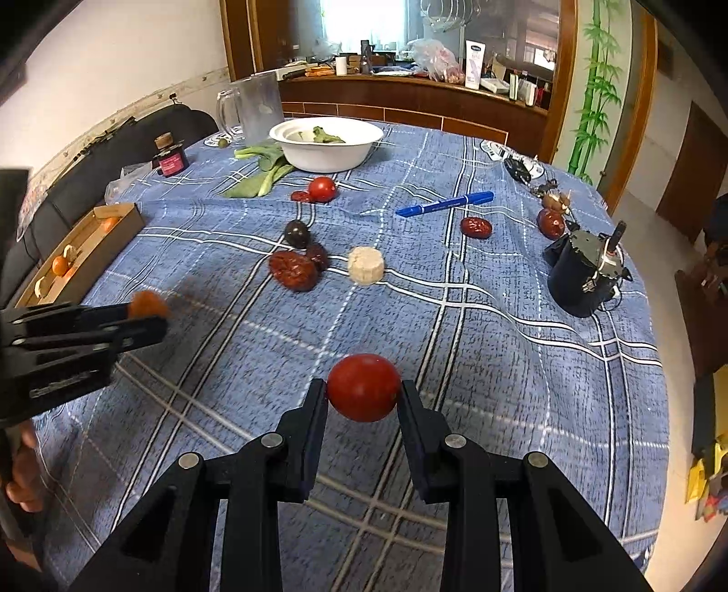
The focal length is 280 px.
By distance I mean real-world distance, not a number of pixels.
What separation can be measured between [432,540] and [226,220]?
34.0 cm

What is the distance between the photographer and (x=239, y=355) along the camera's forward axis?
0.18 metres

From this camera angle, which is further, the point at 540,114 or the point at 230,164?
the point at 540,114

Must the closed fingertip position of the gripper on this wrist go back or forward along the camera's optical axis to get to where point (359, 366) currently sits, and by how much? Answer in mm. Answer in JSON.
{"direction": "back", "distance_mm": 18}

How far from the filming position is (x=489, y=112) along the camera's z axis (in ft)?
1.92

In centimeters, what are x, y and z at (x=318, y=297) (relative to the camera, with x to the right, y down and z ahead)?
(-3.1, -1.2, 20.8)

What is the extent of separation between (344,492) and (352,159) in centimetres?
34.3

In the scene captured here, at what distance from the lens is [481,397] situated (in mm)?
154

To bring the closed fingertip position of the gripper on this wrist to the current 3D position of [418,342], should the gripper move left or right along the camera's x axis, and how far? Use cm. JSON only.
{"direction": "right", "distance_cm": 3.8}

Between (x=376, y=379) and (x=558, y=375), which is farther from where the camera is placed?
(x=558, y=375)

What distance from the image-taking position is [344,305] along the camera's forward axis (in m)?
0.20

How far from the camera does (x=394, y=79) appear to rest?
0.64 meters

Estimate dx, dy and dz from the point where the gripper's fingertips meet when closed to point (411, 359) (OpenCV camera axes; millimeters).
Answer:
(31, -7, 45)

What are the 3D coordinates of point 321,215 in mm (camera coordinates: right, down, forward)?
(-39, -98, 264)

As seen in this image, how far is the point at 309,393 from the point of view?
0.10 meters

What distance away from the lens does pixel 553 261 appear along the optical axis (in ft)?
0.72

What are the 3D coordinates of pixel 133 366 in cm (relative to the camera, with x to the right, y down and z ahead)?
(-18.5, 4.3, 17.0)

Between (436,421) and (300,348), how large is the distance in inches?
4.54

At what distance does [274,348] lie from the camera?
0.597ft

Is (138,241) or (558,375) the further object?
(138,241)

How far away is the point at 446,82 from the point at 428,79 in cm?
7.3

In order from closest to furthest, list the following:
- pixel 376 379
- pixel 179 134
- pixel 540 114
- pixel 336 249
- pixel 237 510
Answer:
pixel 237 510
pixel 376 379
pixel 336 249
pixel 540 114
pixel 179 134

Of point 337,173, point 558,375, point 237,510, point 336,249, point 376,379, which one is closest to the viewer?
point 237,510

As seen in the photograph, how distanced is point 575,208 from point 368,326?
13.77 inches

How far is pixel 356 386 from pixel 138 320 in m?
0.14

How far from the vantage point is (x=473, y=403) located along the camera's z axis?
0.500ft

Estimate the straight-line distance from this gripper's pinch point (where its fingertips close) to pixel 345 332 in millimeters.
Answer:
64
